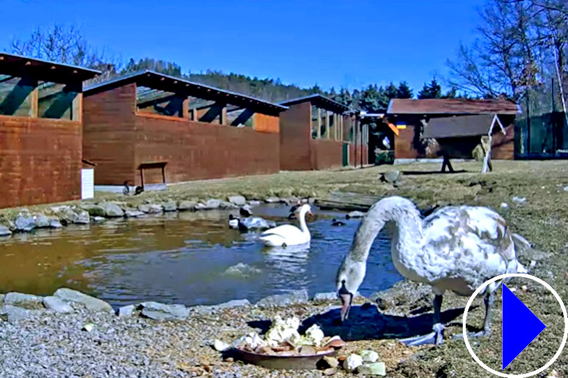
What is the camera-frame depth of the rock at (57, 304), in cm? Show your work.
Edge pixels: (42, 300), (73, 309)
Real size across the view ≈ 33.1 cm
Apparent size = √((73 - 42)² + (309 - 300)²) = 32 px
Focal length ≈ 640 px
Depth = focal length · real size / apparent size = 640 · 33.1 / 32 = 662.0 cm
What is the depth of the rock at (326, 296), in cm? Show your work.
Edge pixels: (313, 297), (337, 296)
Real size across the view ≈ 26.3 cm
Apparent size = √((337 - 313)² + (297 - 296)²) = 24 px
Depth = focal length · real size / apparent size = 640 · 26.3 / 24 = 701.3 cm
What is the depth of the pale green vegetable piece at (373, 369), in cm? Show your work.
Edge pixels: (357, 368), (386, 371)
Real size across the view ≈ 19.4 cm
Apparent size = √((386 - 357)² + (371 - 368)²) = 29 px
Depth = focal length · real size / apparent size = 640 · 19.4 / 29 = 428.1 cm
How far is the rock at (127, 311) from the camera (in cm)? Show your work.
Edge pixels: (117, 312), (135, 309)
Real size across the view ≈ 18.3 cm
Apparent size = √((135 - 117)² + (312 - 309)²) = 18 px
Depth = focal length · real size / apparent size = 640 · 18.3 / 18 = 650.7 cm
